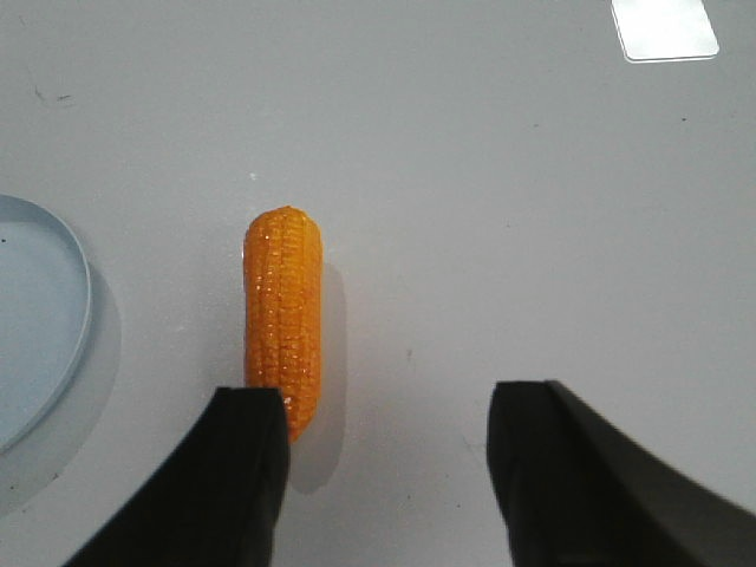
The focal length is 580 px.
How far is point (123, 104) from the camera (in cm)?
43.5
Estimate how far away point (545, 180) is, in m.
0.383
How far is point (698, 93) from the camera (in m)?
0.408
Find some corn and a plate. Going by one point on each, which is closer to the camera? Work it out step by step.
Corn: at (281, 241), depth ≈ 31.9 cm
Plate: at (45, 284), depth ≈ 36.7 cm
Compare the depths: 31.9 < 36.7
Answer: corn
